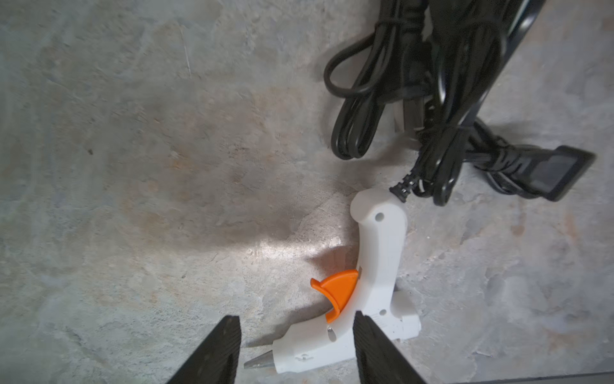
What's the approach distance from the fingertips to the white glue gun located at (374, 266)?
around 3.5 centimeters

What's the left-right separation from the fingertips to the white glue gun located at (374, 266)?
right by 4.5 centimeters

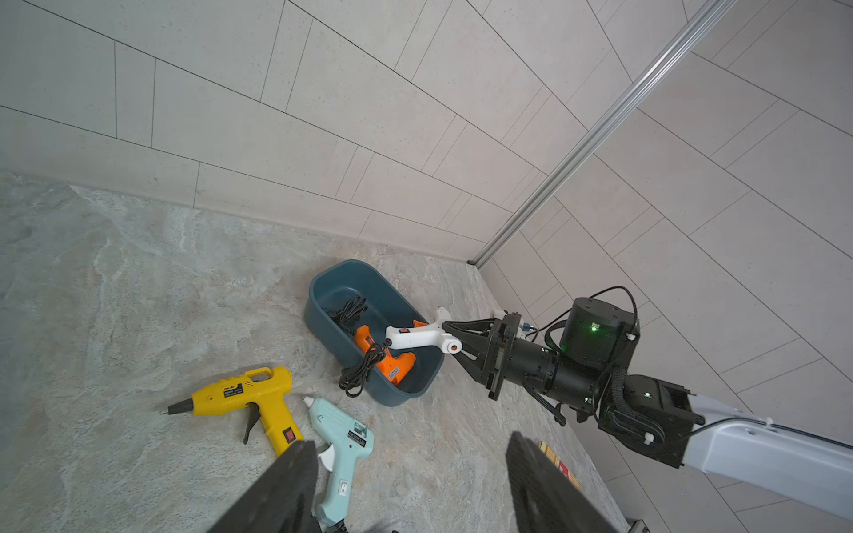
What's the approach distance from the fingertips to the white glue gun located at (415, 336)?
around 29.5 centimeters

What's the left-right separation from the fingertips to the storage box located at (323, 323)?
left by 13.8 centimeters

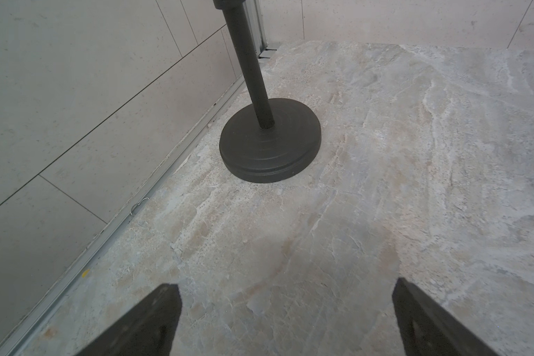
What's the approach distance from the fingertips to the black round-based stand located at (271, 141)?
around 15.2 centimeters

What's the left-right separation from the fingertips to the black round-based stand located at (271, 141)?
left by 1.7 centimeters

